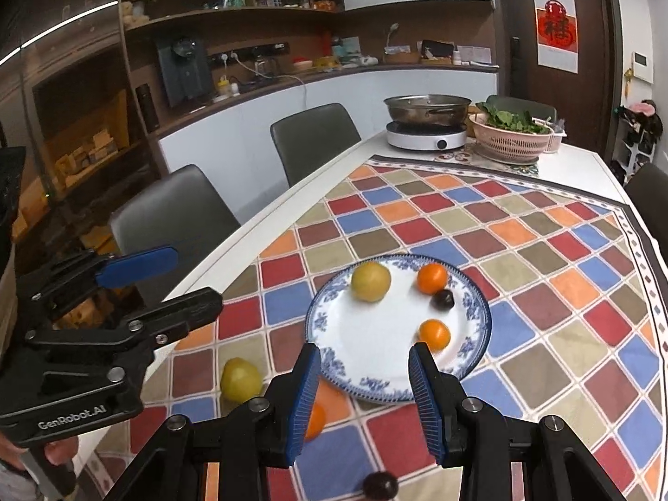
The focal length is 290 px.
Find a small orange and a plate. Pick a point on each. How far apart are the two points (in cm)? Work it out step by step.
Small orange: pixel (433, 275), depth ≈ 33.6 cm
Plate: pixel (363, 340), depth ≈ 31.5 cm
Offset across the image ≈ 11.0 cm
Depth offset = 33.6 − 31.5 = 2.1 cm
Distance = √(offset across the image² + depth offset²) = √(11.0² + 2.1²) = 11.2 cm
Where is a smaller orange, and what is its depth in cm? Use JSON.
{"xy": [317, 420], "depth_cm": 23.0}
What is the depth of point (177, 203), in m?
0.718
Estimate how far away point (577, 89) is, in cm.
134.0
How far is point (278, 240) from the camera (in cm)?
49.7
